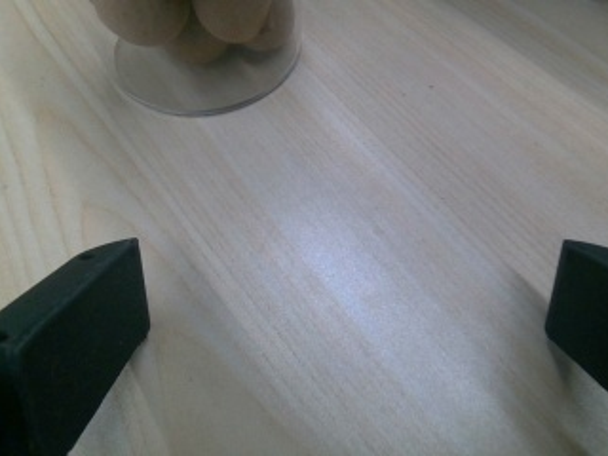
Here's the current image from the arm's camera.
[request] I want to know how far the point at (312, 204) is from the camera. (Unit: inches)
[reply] About 5.7 inches.
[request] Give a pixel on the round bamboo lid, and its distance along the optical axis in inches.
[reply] I don't see the round bamboo lid anywhere in the frame.
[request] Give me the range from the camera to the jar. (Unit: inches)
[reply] Roughly 6.9 inches.
